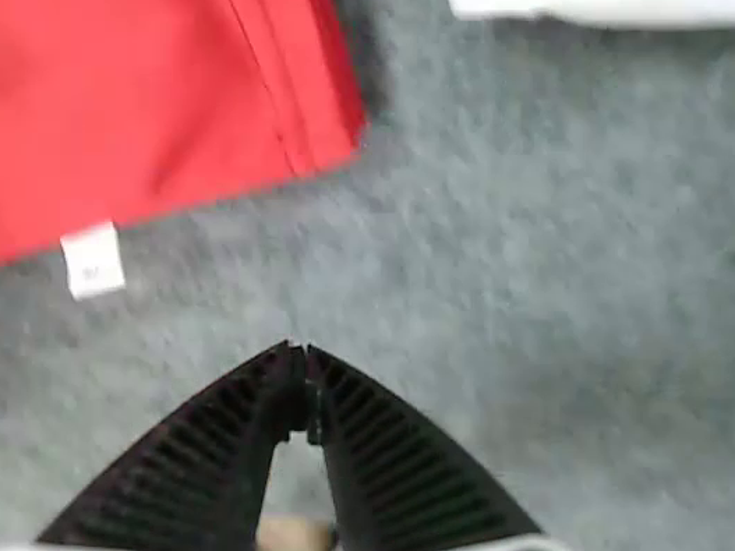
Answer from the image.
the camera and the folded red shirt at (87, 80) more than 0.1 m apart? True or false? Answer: True
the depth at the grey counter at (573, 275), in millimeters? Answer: 186 mm
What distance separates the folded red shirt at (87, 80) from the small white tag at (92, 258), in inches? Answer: 2.1 in
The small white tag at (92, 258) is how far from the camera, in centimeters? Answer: 18.9 cm
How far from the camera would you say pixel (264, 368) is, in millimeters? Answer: 124 mm
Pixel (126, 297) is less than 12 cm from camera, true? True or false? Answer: False
